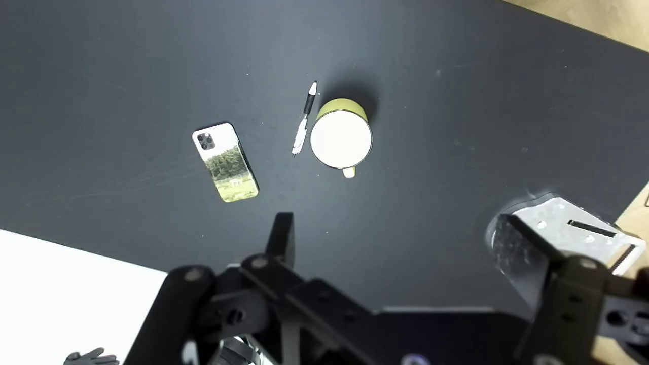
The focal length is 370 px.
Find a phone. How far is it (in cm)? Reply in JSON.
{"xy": [226, 162], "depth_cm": 68.3}
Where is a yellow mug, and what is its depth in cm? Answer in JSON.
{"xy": [341, 139], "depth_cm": 55.7}
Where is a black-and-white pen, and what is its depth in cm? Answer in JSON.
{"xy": [299, 132], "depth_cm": 65.0}
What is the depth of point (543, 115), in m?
0.618
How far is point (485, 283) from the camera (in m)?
0.800
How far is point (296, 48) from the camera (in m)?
0.585
